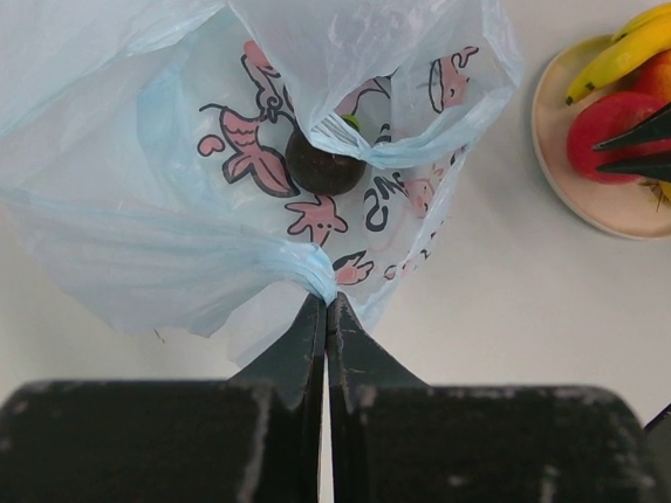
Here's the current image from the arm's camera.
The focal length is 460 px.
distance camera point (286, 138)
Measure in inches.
15.8 inches
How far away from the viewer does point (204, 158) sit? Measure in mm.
393 millimetres
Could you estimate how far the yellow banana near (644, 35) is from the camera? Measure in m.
0.387 metres
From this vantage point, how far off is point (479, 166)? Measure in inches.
16.9 inches
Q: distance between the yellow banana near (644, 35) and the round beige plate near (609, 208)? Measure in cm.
15.0 centimetres
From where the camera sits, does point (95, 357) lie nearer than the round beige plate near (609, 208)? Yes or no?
yes
